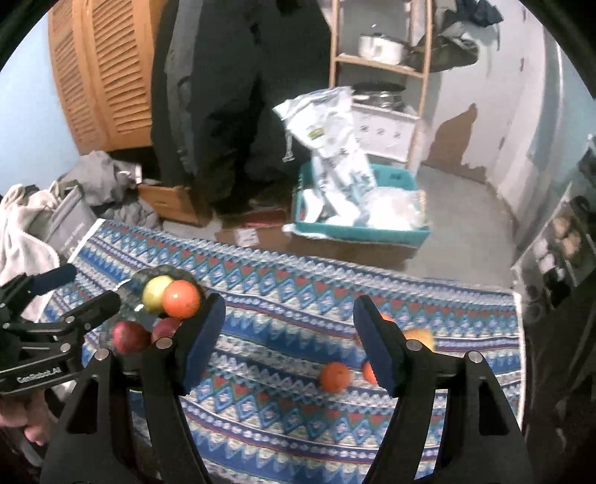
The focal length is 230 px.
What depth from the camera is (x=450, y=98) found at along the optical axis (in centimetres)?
97.5

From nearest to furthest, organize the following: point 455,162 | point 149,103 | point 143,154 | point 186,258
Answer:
point 186,258
point 149,103
point 143,154
point 455,162

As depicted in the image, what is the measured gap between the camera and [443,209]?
109.7 centimetres

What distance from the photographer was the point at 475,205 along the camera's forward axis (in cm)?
112.4

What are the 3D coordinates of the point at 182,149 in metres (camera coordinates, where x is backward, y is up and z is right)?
(-0.583, 0.267, -0.308)

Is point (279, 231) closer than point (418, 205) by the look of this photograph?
No

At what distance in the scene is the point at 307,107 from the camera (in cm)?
46.2

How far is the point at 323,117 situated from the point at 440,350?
566mm

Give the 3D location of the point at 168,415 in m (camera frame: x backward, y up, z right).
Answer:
(-0.042, -0.047, -0.032)

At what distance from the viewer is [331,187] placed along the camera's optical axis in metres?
0.571

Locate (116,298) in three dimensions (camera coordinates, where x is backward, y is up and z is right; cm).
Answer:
(-12.6, -4.1, -12.2)

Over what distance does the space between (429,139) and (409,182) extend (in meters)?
1.016

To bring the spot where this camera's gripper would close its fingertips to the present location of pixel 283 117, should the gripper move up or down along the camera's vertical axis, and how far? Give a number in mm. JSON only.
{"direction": "up", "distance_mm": 307}

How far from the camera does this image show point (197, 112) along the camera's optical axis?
1.505ft

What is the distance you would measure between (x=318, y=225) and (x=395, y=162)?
0.400 m

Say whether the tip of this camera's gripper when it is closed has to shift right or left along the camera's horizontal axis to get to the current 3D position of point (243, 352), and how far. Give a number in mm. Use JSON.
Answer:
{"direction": "left", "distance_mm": 69}

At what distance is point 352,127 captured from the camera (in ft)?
1.823

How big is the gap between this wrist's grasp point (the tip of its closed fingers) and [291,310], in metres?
0.252

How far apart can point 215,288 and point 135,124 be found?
709 millimetres

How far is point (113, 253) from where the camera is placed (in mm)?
455

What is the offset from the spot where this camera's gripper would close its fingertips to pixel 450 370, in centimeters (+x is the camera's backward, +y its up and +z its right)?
(7.8, -0.6, 5.2)

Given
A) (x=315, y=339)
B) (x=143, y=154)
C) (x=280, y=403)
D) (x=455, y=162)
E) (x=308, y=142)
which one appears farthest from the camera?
(x=455, y=162)

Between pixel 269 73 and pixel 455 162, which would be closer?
pixel 269 73

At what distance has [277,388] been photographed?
0.287 m

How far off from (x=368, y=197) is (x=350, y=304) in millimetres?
296

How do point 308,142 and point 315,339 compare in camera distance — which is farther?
point 308,142

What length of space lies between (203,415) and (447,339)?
0.432 metres
